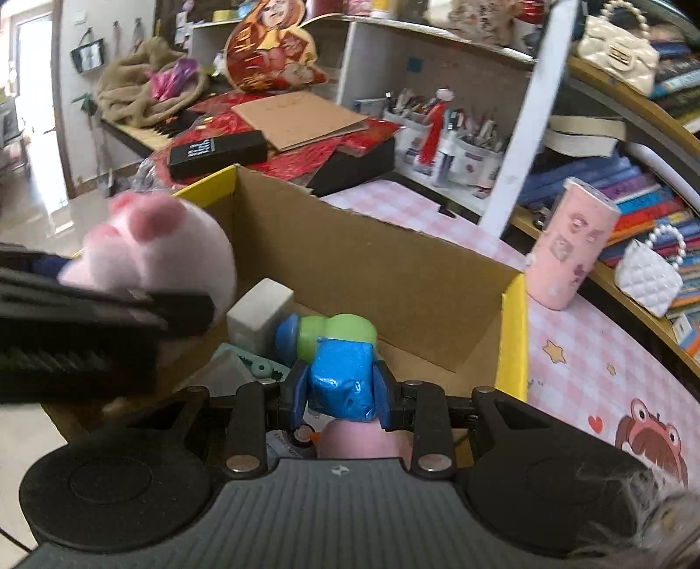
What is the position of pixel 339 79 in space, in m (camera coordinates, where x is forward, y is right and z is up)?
(0.655, 0.006, 0.498)

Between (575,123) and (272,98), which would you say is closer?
(575,123)

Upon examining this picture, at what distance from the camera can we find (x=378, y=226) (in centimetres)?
22.7

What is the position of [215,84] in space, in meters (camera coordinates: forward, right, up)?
(0.878, -0.409, 0.690)

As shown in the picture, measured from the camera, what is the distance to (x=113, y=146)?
1789 mm

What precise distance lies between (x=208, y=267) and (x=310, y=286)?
166 mm

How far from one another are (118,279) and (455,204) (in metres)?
0.580

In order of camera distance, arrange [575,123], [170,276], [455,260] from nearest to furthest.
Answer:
[170,276]
[455,260]
[575,123]

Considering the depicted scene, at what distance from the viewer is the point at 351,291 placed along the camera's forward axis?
0.270m

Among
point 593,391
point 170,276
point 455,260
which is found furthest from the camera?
point 593,391

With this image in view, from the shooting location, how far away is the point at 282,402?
0.096 m

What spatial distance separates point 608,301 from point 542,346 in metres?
0.233

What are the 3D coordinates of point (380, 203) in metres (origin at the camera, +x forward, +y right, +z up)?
(0.505, 0.068, 0.139)

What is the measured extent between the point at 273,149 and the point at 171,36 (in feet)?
6.091

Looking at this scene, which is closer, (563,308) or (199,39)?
(563,308)

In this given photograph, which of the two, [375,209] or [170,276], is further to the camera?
[375,209]

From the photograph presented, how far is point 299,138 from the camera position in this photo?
51.1 centimetres

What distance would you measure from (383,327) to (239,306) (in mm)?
122

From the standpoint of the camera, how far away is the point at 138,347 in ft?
0.266

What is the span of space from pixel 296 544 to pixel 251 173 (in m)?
0.254

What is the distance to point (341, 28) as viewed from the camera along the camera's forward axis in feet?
1.917

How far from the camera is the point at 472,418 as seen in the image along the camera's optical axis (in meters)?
0.083

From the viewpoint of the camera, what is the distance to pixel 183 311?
109 millimetres
